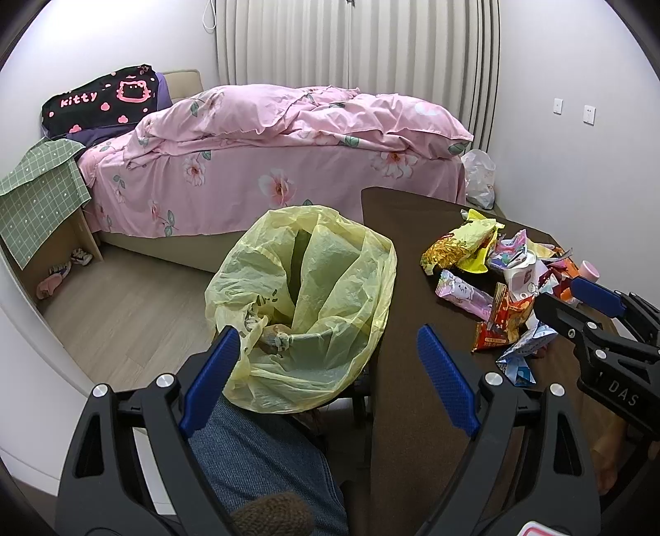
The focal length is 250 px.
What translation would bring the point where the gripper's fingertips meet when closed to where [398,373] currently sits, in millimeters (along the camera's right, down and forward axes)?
(63, 62, 72)

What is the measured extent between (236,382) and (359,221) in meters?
0.533

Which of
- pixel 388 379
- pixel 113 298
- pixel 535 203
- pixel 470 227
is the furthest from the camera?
pixel 535 203

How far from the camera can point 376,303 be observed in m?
0.263

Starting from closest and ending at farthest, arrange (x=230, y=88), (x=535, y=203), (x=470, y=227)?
(x=470, y=227) < (x=230, y=88) < (x=535, y=203)

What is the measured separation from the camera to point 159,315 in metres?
0.870

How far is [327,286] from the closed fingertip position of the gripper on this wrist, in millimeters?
209

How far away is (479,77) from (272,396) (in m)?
2.542

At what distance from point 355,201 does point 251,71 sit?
2.333 metres

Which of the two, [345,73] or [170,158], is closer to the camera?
[170,158]

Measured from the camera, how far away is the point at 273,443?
21.1cm

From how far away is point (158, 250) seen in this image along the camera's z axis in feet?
3.309

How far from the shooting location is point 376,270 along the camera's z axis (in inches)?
11.69

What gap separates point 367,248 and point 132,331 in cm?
102.6

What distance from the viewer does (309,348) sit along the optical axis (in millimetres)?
250

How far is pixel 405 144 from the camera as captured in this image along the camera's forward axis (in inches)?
20.65

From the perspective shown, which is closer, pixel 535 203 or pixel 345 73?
pixel 535 203

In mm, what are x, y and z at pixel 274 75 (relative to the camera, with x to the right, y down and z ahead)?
(-517, -1824, 1927)

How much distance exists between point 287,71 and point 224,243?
80.29 inches

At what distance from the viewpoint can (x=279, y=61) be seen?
1.827 meters

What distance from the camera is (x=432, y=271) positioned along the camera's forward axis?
0.278m

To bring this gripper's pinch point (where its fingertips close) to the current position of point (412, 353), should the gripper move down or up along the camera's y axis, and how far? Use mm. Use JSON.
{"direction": "down", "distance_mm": 50}

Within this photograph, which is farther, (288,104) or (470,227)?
(288,104)

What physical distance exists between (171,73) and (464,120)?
2624 mm

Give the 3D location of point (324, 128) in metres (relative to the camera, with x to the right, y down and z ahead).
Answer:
(-0.008, -0.338, 0.571)

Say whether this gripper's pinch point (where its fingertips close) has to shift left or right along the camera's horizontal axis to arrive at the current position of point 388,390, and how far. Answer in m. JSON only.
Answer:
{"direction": "right", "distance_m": 0.052}

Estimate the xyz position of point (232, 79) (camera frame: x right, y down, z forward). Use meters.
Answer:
(-0.998, -1.920, 2.004)
